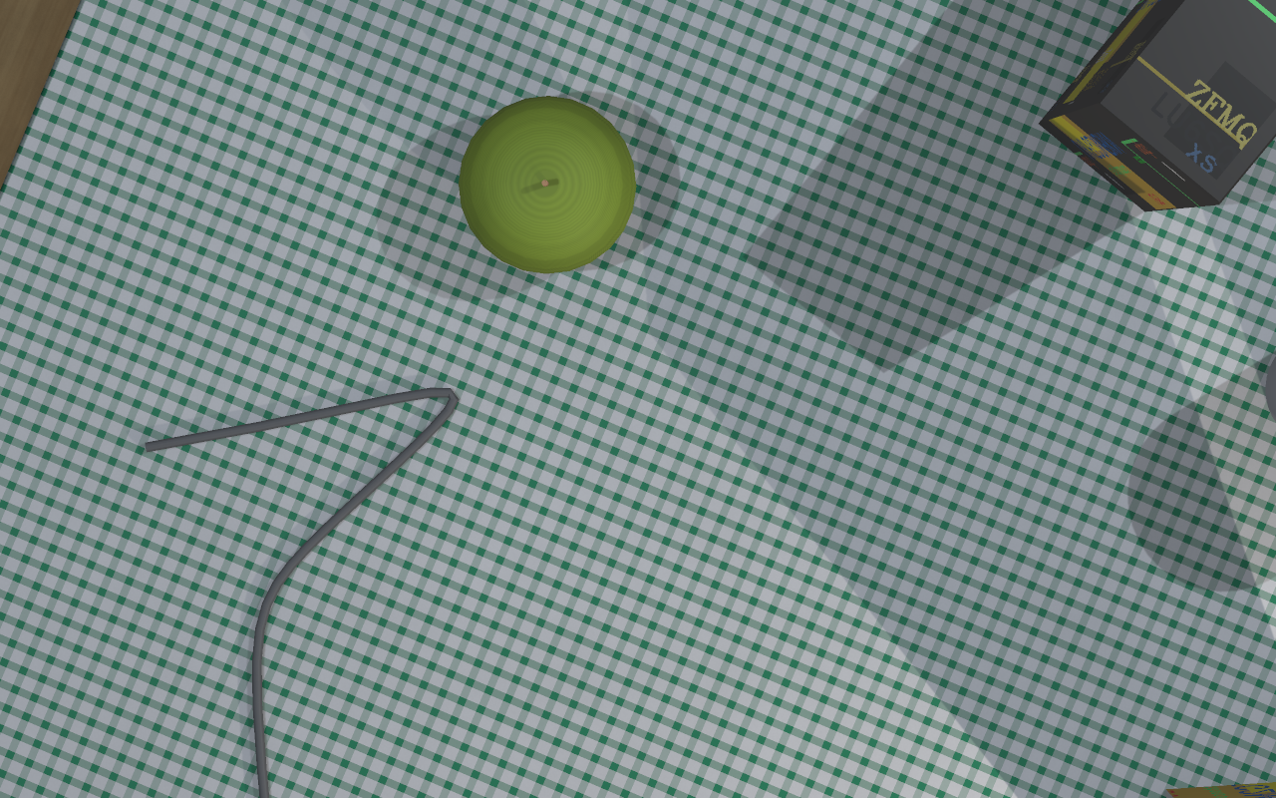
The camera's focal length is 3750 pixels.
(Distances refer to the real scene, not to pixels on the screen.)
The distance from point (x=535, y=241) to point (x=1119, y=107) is 0.27 m.
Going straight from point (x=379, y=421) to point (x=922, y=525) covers 0.23 m.
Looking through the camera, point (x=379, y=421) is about 1.58 m away.
